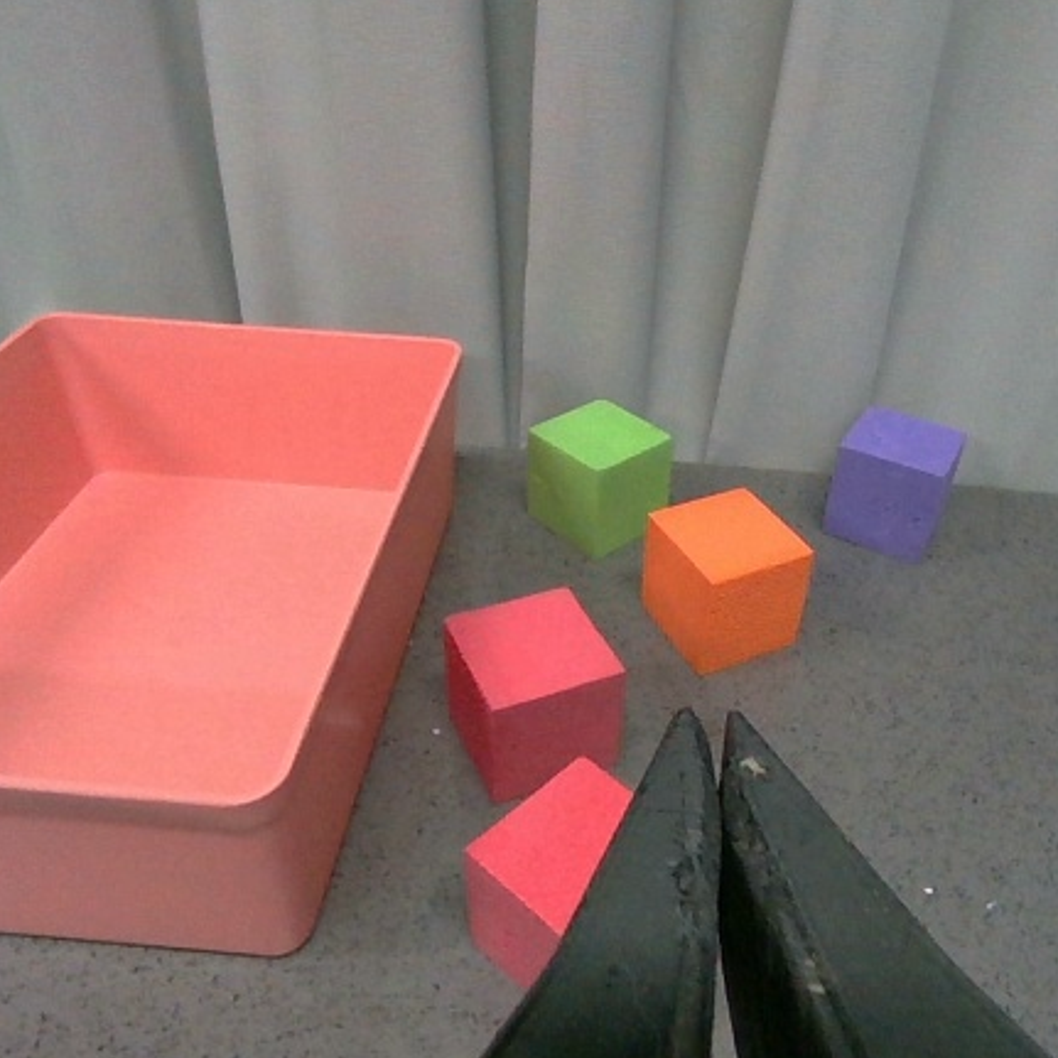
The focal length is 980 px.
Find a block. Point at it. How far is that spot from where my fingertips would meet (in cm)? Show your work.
Where the fingertips would meet: pixel (703, 747), depth ≈ 10.2 cm
Block: pixel (730, 568), depth ≈ 46.4 cm
Forward = object depth - fingertip depth = 46.4 - 10.2 = 36.2 cm
Right of the fingertips ≈ 4.9 cm
Down from the fingertips ≈ -1.9 cm
Total distance = sqrt(forward^2 + right^2 + down^2) = sqrt(36.2^2 + 4.9^2 + (-1.9)^2) = 36.6 cm
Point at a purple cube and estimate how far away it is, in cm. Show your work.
Pixel: (897, 457)
Edge pixels: (869, 545), (911, 417)
Size in the image = sqrt((911 - 869)^2 + (545 - 417)^2) = 135 px
True size ≈ 8.0 cm
Distance from the camera = focal length * true size / size in the image = 980 * 8.0 / 135 = 58.1 cm
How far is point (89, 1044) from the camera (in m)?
0.329
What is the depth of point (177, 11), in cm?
54.1
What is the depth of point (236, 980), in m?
0.349
